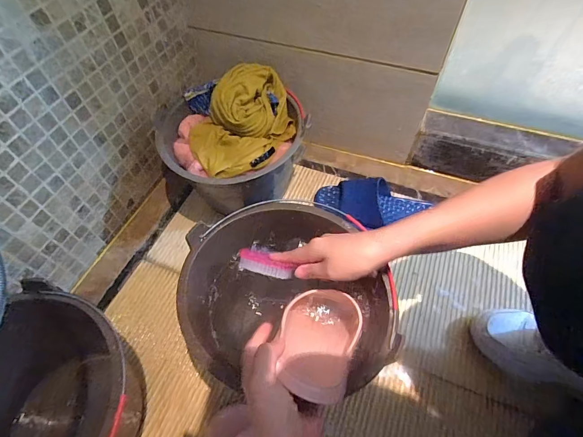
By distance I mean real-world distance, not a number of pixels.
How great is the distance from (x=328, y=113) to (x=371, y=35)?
0.654ft

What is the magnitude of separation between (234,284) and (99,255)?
0.372 metres

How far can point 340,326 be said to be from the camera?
47.0 centimetres

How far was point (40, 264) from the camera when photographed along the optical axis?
22.46 inches

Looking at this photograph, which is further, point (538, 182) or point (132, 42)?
point (132, 42)

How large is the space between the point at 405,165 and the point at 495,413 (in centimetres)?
53.6

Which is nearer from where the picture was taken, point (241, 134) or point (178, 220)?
point (241, 134)

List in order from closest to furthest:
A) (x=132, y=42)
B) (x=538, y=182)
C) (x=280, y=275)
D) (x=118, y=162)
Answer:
1. (x=538, y=182)
2. (x=280, y=275)
3. (x=132, y=42)
4. (x=118, y=162)

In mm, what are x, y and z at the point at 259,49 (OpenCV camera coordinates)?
(-69, -366, 714)

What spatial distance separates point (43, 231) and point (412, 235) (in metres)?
0.585

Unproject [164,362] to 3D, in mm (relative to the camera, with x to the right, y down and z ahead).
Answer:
(-219, 248, 569)

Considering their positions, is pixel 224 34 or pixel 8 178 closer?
pixel 8 178

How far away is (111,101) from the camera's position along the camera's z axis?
60.4 cm

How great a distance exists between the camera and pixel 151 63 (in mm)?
665

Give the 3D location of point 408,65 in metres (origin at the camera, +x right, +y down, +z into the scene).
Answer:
(0.221, -0.289, 0.624)

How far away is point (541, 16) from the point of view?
54.9cm

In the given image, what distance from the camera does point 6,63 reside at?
432mm

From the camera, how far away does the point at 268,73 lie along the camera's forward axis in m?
0.648

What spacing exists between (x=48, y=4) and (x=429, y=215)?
1.902ft

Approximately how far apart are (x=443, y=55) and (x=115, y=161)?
65.5 cm

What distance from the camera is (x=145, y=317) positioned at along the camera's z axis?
1.989 ft

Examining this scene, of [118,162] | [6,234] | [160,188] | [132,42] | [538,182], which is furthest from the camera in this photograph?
[160,188]

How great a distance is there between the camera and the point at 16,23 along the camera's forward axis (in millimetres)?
429
